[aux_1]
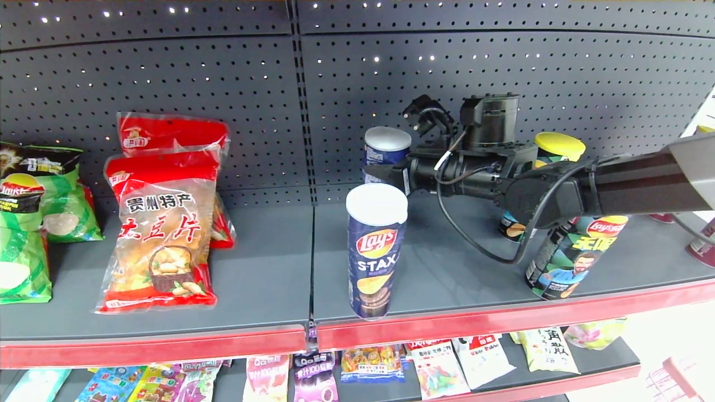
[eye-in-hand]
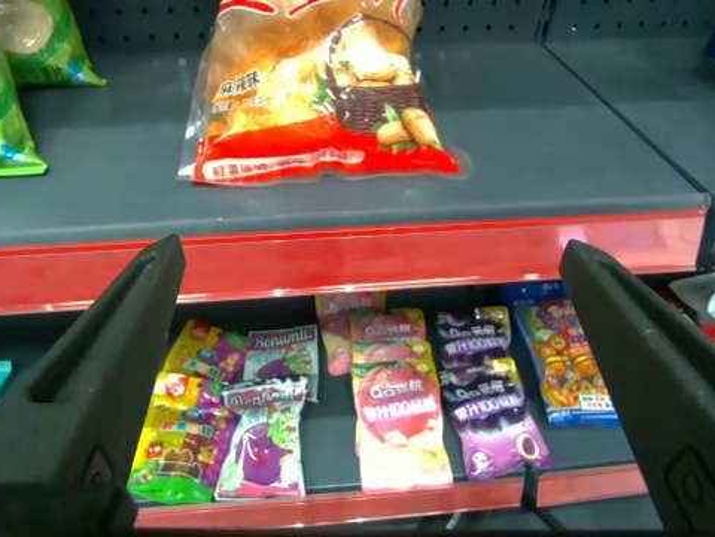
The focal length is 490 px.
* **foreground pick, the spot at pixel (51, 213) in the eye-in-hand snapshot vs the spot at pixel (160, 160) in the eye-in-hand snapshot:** The spot at pixel (51, 213) in the eye-in-hand snapshot
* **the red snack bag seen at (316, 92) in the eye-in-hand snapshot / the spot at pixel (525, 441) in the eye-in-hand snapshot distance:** 0.521 m
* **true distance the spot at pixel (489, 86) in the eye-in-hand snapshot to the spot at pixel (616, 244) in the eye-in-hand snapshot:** 0.204 m
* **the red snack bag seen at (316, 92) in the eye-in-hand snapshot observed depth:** 0.312 m
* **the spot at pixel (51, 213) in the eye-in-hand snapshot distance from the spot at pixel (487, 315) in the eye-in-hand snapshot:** 0.616 m
